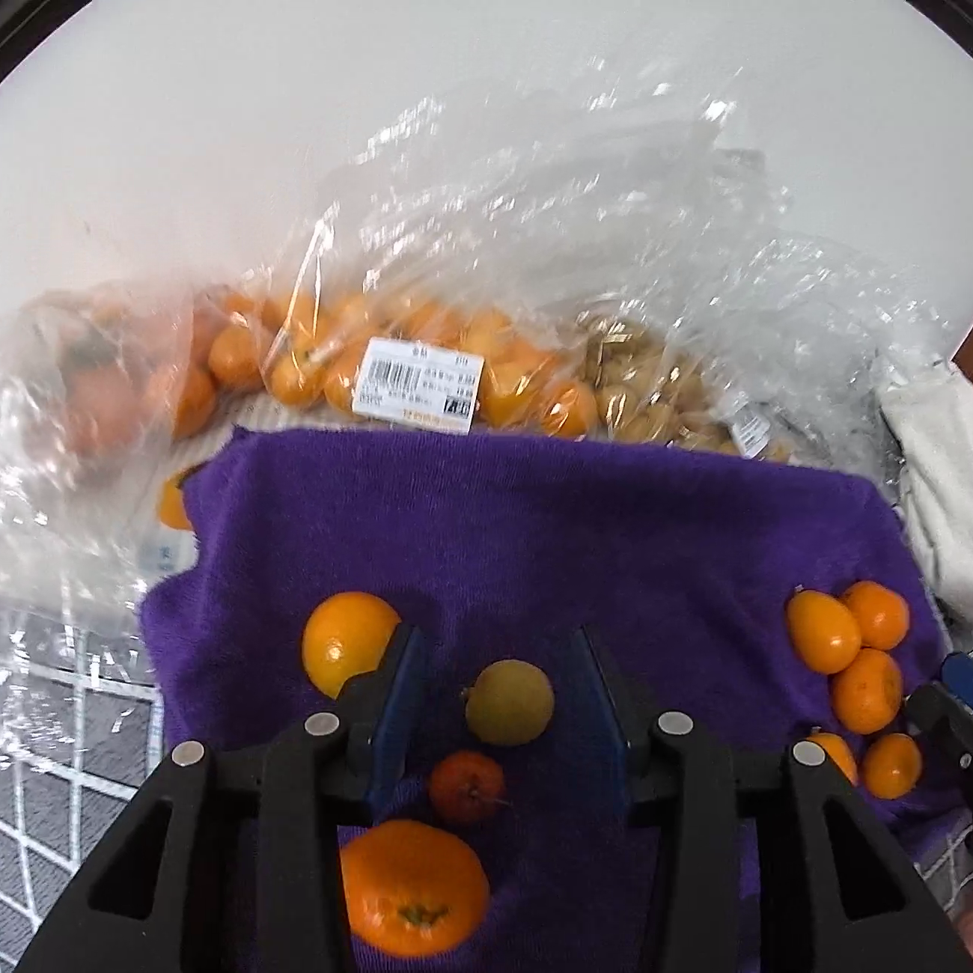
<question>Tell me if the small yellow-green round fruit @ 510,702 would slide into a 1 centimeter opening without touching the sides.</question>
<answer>Nope</answer>
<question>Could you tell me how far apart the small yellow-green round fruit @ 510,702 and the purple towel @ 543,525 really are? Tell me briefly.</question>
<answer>Approximately 7.6 centimeters.</answer>
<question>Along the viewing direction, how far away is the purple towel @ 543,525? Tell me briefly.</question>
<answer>About 18.2 centimeters.</answer>
